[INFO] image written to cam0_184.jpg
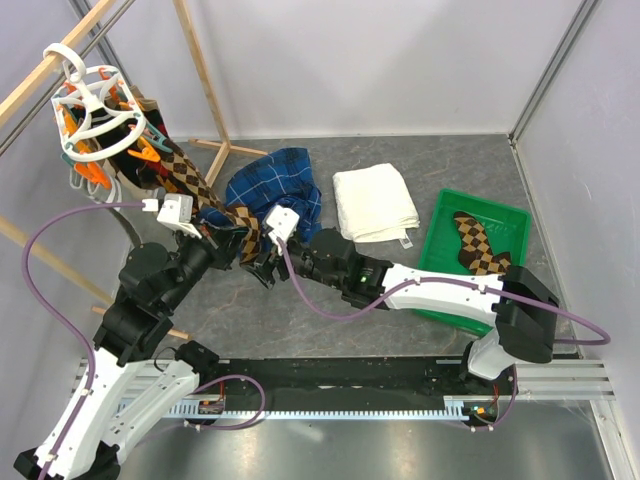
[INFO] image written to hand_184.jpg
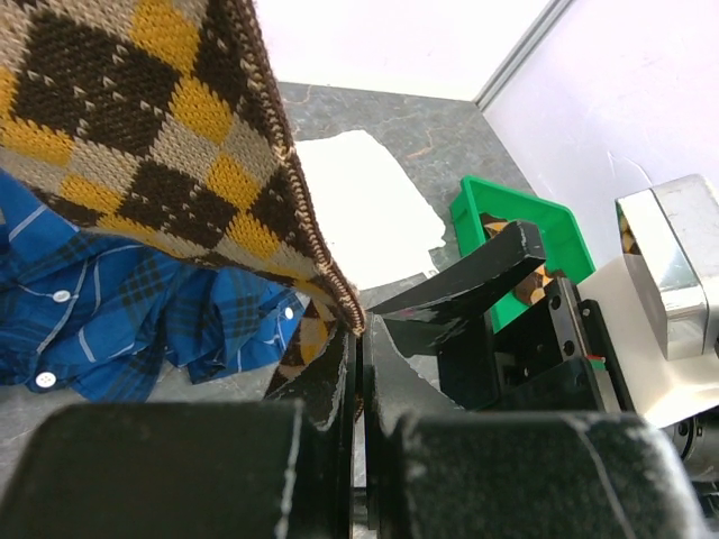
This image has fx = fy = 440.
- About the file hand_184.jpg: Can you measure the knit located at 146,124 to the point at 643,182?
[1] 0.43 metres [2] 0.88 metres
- [2] 0.88 metres
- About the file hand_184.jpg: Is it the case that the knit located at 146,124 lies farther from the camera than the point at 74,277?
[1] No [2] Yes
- [1] No
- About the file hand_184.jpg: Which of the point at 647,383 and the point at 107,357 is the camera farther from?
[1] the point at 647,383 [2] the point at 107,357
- [2] the point at 107,357
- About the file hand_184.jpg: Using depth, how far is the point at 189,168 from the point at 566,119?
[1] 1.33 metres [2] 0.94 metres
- [2] 0.94 metres
